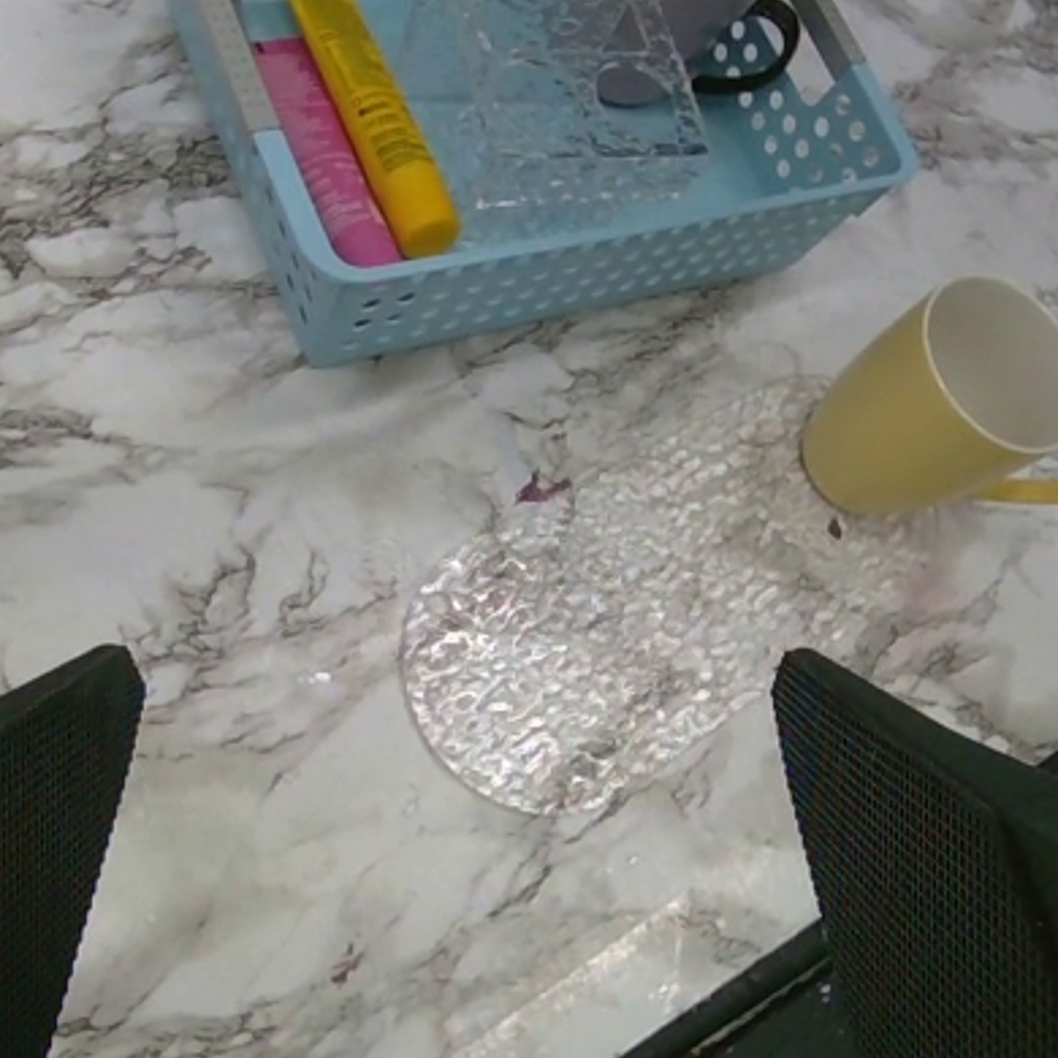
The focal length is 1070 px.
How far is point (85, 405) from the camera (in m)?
0.40
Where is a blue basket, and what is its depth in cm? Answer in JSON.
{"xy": [798, 166], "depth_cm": 53.1}
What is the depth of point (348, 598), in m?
0.41
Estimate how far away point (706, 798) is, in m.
0.43
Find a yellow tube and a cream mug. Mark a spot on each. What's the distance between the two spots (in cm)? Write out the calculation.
Yellow tube: at (389, 145), depth ≈ 44.9 cm
Cream mug: at (893, 419), depth ≈ 43.3 cm
Offset across the image ≈ 23.9 cm
Depth offset = 44.9 − 43.3 = 1.6 cm
Distance = √(offset across the image² + depth offset²) = √(23.9² + 1.6²) = 24.0 cm
